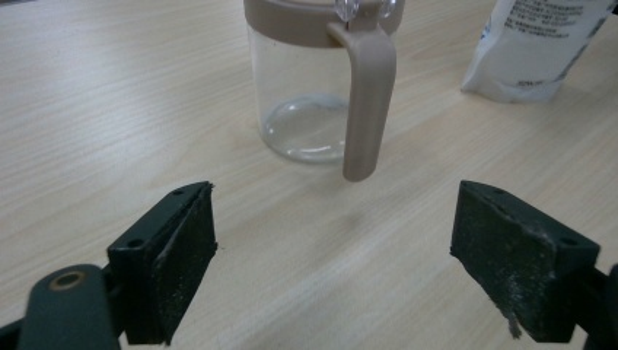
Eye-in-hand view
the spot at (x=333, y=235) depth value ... 6.3 in.
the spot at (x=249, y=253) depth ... 6.0 in.
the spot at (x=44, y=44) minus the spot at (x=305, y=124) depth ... 4.4 in.
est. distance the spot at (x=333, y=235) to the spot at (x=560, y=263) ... 4.2 in.
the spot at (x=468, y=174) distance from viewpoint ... 7.7 in.
